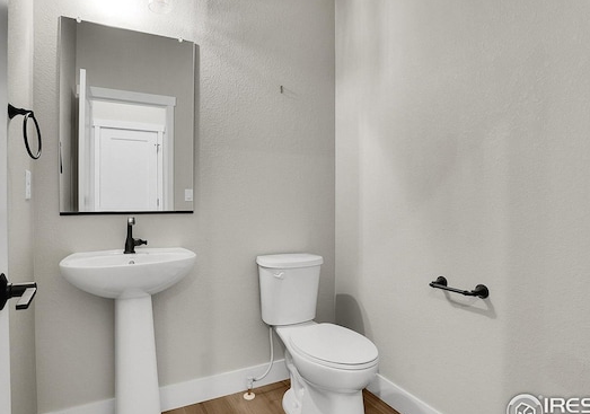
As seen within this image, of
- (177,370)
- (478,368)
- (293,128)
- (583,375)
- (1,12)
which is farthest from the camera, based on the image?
(293,128)

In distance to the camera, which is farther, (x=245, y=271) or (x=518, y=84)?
(x=245, y=271)

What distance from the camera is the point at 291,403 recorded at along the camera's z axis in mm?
1758

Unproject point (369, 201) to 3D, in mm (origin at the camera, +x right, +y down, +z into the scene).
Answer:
(420, -32, 1997)

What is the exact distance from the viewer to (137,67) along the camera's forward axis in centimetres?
171

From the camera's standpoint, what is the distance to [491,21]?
1388 mm

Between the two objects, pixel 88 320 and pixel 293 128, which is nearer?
pixel 88 320

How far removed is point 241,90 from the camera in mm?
1976

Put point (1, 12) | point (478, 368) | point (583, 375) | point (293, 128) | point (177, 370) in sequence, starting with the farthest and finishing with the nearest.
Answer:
point (293, 128) > point (177, 370) > point (478, 368) > point (583, 375) > point (1, 12)

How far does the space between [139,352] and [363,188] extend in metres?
1.42

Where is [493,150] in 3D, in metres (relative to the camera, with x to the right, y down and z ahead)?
(0.76, -0.22, 1.37)

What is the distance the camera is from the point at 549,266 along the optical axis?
1.20 metres

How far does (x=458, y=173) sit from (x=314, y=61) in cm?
119

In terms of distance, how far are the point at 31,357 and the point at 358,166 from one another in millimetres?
1842

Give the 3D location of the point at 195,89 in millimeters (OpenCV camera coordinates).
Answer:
(-533, -626, 1855)

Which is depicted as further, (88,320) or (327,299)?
(327,299)

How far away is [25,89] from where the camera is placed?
1342mm

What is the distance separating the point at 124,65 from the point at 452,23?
152cm

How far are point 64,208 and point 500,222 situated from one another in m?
1.84

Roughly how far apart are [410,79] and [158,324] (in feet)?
5.79

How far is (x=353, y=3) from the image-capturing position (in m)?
2.12

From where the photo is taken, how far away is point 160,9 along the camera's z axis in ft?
5.60

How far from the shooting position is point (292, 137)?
7.00 ft
